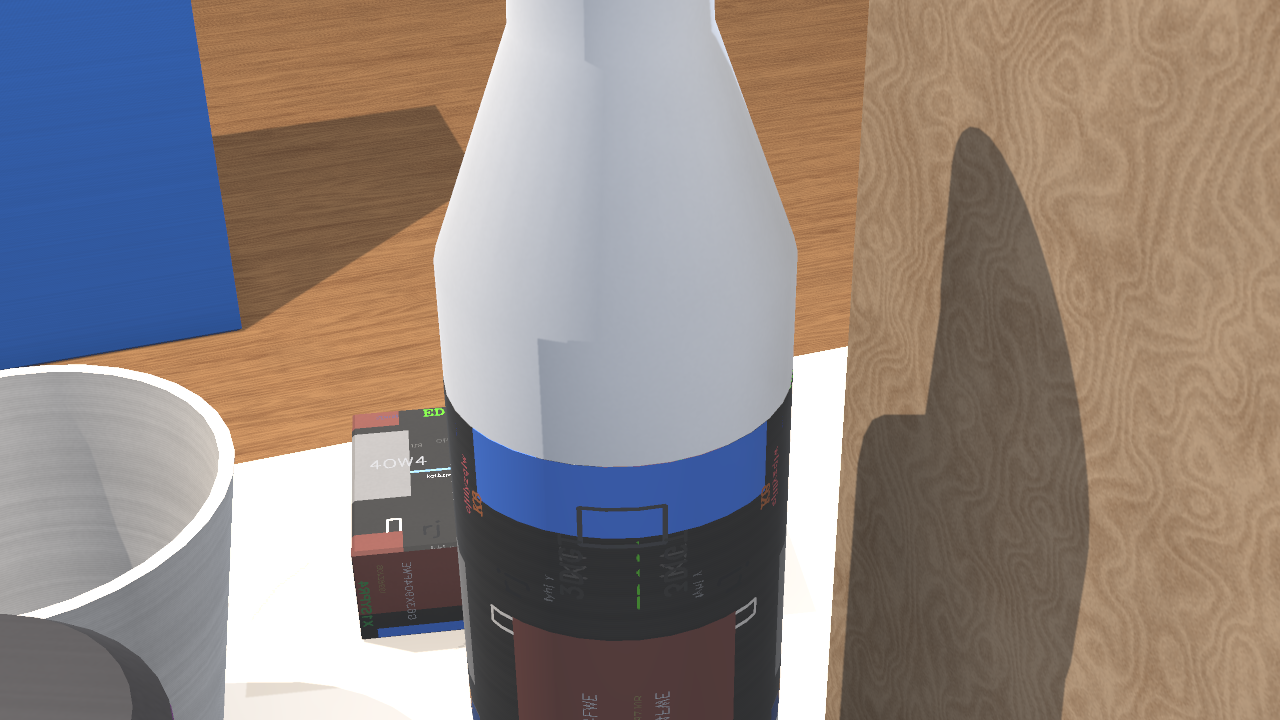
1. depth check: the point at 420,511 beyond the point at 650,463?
Yes.
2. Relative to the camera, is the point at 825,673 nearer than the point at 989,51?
No.
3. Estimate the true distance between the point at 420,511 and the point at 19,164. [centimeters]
130.2
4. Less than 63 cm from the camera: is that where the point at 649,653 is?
Yes.
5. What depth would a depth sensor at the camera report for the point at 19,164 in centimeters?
157.7
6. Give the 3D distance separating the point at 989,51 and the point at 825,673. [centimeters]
18.5
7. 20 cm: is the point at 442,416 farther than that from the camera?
Yes.
